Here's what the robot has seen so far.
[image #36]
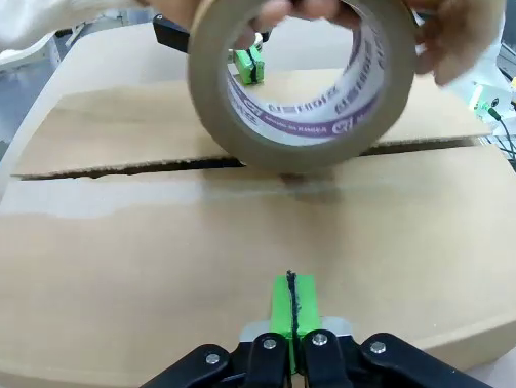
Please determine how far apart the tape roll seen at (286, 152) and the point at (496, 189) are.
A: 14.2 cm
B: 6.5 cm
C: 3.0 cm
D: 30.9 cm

A

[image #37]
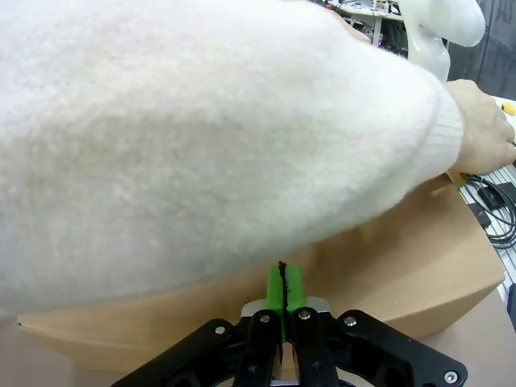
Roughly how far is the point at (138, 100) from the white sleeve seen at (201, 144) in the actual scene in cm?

2.0 cm.

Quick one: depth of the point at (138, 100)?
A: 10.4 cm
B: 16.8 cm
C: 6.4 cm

C

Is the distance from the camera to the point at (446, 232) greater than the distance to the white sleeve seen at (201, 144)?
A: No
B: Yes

B

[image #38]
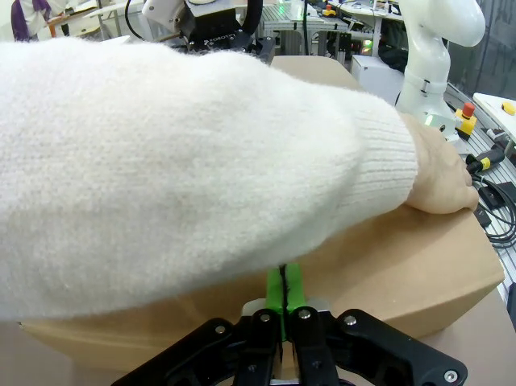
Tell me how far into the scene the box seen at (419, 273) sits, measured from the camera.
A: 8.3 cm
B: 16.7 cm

B

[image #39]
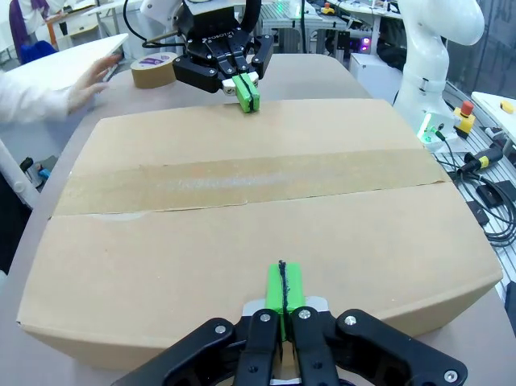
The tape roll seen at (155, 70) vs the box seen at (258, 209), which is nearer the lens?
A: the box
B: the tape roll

A

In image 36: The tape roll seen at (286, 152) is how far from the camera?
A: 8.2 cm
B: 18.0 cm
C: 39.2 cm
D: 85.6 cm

B

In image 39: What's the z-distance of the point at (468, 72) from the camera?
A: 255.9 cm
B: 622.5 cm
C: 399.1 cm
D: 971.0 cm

A

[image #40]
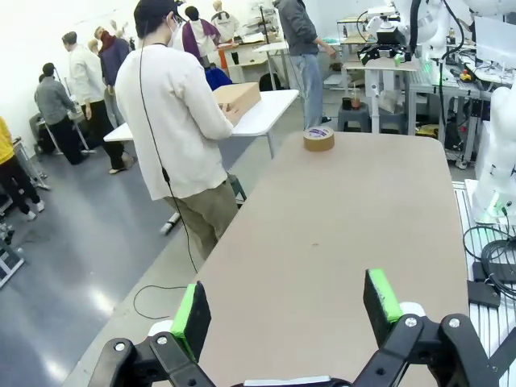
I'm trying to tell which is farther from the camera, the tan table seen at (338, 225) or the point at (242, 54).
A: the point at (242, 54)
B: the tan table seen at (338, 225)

A

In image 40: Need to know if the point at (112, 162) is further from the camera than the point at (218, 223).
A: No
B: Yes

B

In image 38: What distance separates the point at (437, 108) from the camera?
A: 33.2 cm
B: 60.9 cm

B

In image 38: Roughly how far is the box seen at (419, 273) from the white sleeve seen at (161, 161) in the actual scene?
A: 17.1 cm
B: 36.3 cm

A

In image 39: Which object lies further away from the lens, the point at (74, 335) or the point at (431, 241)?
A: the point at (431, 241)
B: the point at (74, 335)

A

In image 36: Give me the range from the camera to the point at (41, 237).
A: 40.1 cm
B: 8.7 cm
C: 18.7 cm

C

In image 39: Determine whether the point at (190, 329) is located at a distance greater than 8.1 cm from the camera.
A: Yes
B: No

A

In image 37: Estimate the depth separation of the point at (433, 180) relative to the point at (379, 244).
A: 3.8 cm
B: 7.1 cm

A

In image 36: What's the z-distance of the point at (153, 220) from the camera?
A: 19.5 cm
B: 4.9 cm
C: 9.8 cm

A

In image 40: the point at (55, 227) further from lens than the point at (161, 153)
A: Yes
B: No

A

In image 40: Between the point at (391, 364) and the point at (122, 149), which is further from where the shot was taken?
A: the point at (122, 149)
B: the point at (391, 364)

A

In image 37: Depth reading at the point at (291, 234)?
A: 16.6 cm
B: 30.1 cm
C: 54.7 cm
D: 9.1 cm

D

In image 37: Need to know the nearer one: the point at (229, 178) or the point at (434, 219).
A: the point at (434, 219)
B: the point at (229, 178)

B

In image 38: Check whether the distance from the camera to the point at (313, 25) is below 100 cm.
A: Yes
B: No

B

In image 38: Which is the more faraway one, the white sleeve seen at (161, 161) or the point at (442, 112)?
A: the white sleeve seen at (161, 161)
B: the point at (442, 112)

B

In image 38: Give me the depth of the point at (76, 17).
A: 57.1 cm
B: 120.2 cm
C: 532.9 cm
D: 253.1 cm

D

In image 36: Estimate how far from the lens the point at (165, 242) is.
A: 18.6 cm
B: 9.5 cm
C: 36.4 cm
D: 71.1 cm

A

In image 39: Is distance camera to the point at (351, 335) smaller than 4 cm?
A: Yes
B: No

B

